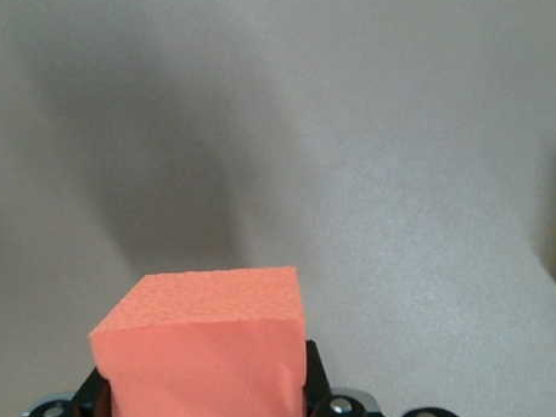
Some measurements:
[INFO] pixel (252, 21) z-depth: 0.26 m.
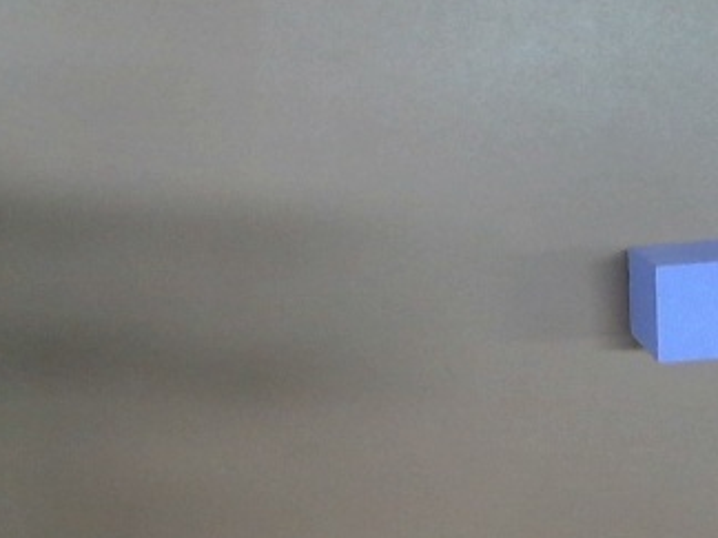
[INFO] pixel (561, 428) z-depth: 0.57 m.
